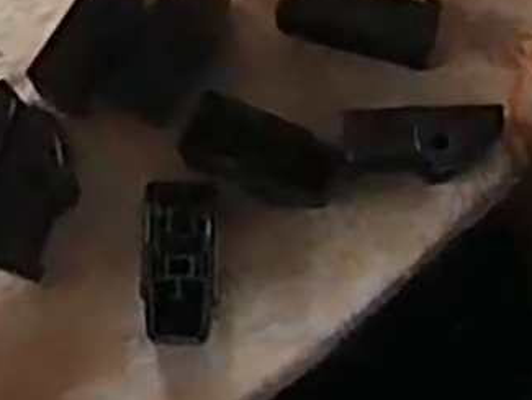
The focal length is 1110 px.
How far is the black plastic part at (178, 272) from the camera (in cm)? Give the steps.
Edges: (178, 181), (178, 345)
Physical span ≈ 5.0 cm
Apparent span = 345 − 181 = 164 px
Distance from the camera = focal length × physical span / apparent span = 1110 × 5.0 / 164 = 33.8 cm
